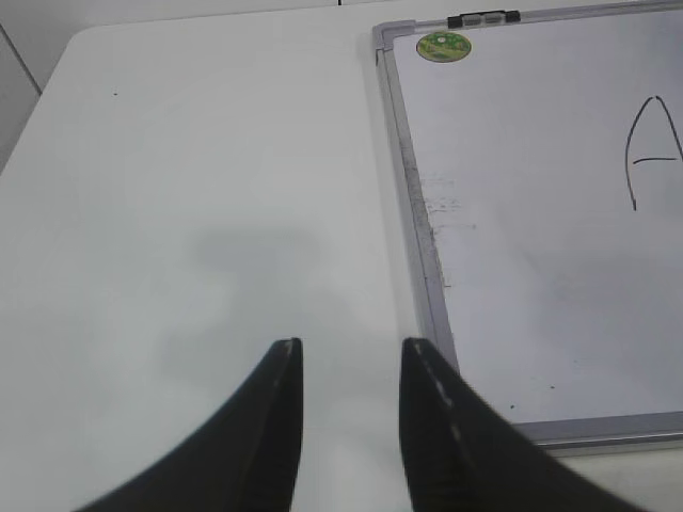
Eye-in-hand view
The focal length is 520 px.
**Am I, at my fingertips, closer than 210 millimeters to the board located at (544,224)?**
nope

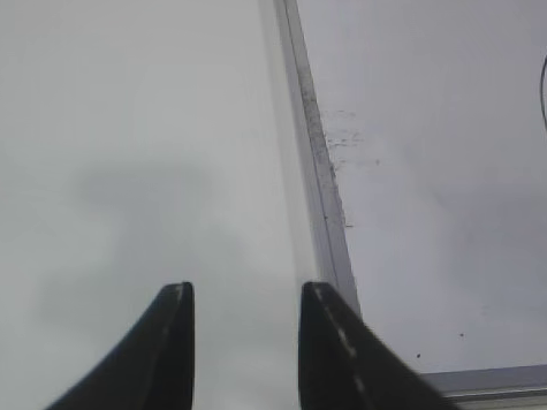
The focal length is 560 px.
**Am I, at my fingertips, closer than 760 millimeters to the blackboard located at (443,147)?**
yep

